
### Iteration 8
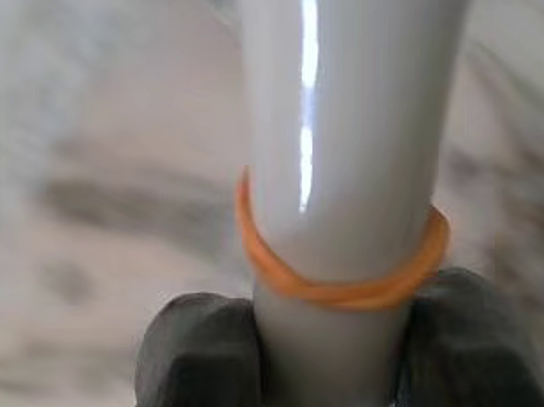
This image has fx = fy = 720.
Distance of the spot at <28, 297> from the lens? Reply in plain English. Maybe 25.7 in.
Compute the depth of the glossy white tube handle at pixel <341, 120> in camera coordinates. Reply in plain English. 2.5 in.
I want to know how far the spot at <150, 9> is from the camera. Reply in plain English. The camera is 27.2 in from the spot at <150, 9>.

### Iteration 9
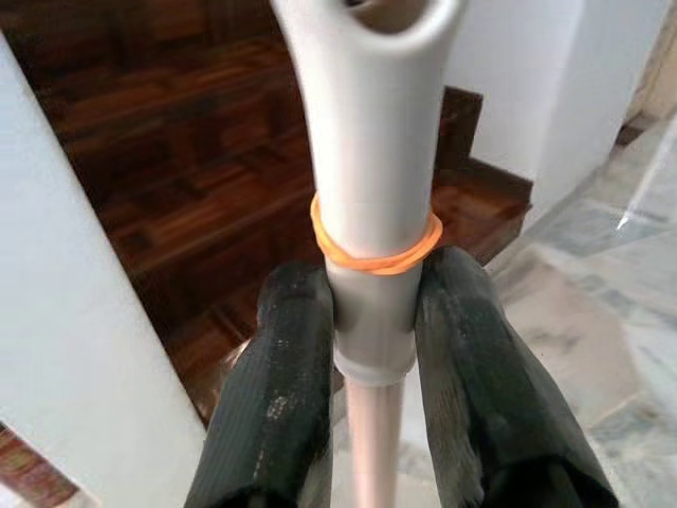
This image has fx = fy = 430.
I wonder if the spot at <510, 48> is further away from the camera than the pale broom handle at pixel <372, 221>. Yes
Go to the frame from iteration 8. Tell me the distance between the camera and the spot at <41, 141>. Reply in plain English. Its depth is about 27.1 in.
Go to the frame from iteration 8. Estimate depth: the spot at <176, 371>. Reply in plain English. Depth: 2.7 in.
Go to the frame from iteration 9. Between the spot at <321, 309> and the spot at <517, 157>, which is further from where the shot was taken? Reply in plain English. The spot at <517, 157> is more distant.
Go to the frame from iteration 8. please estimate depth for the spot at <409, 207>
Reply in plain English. Close to 2.8 in.
